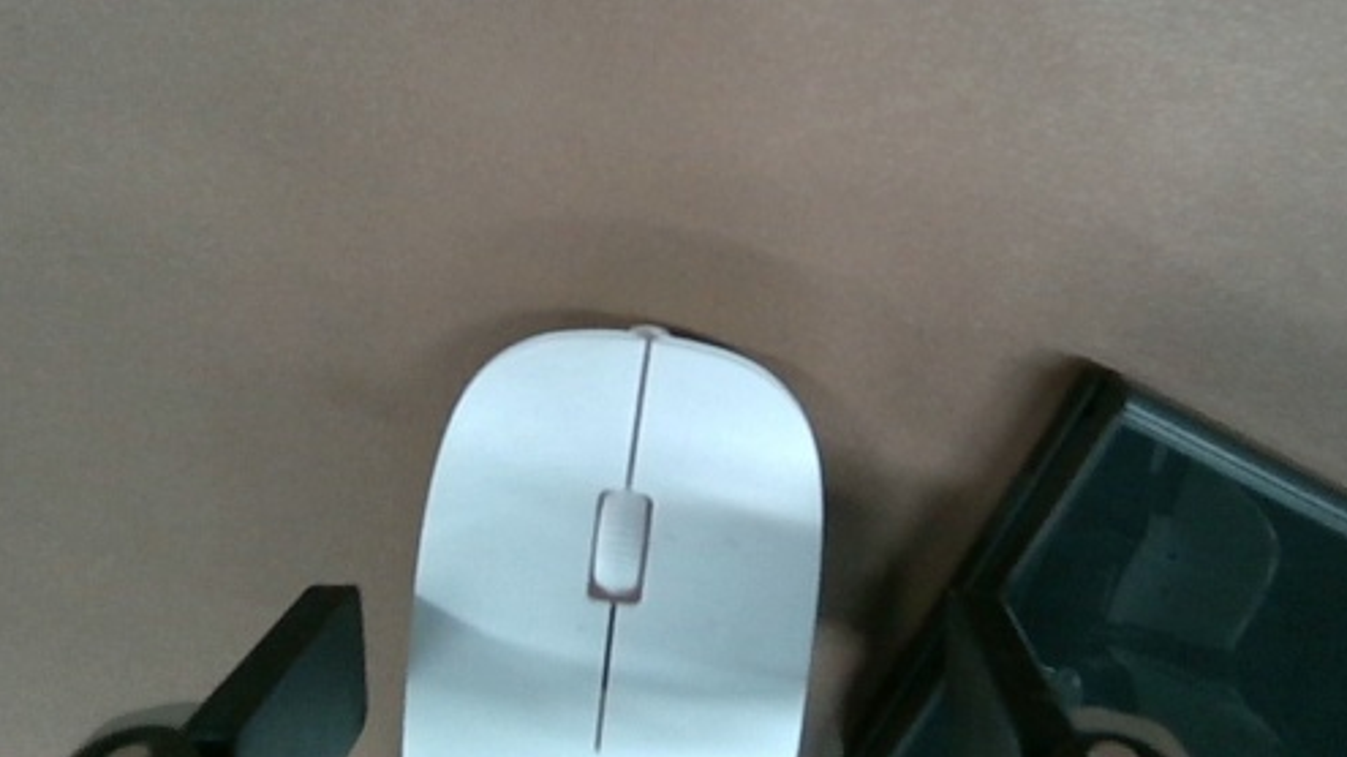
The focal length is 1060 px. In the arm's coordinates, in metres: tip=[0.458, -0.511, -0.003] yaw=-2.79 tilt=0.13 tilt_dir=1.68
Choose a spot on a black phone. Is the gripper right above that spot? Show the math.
Black phone: pixel (1231, 641)
Going straight down, the gripper lands at: (655, 669)
Gap right in the picture ≈ 0.084 m
Gap up in the picture ≈ 0.011 m
Picture right, in the arm's axes = (cos(yaw), sin(yaw)) = (cos(-2.79), sin(-2.79)) = (-0.939, -0.344)
Picture up, in the arm's axes = (-sin(yaw), cos(yaw)) = (0.344, -0.939)
Move = gap right × picture right + gap up × picture up = 0.084 × (-0.939, -0.344) + 0.011 × (0.344, -0.939) = (-0.075, -0.039) m
Target = tip + move = (0.458, -0.511) + (-0.075, -0.039) = (0.383, -0.550) m
Distance to move = √((-0.075)² + (-0.039)²) = 0.085 m
Lined up (within 0.02 m)? 0.085 ≥ 0.02, so no
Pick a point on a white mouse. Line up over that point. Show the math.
White mouse: pixel (610, 614)
Going straight down, the gripper lands at: (655, 669)
Gap right in the picture ≈ -0.003 m
Gap up in the picture ≈ 0.023 m
Picture right, in the arm's axes = (cos(yaw), sin(yaw)) = (cos(-2.79), sin(-2.79)) = (-0.939, -0.344)
Picture up, in the arm's axes = (-sin(yaw), cos(yaw)) = (0.344, -0.939)
Move = gap right × picture right + gap up × picture up = -0.003 × (-0.939, -0.344) + 0.023 × (0.344, -0.939) = (0.011, -0.021) m
Target = tip + move = (0.458, -0.511) + (0.011, -0.021) = (0.469, -0.532) m
Distance to move = √(0.011² + (-0.021)²) = 0.024 m
Lined up before the move (within 0.02 m)? 0.024 ≥ 0.02, so no
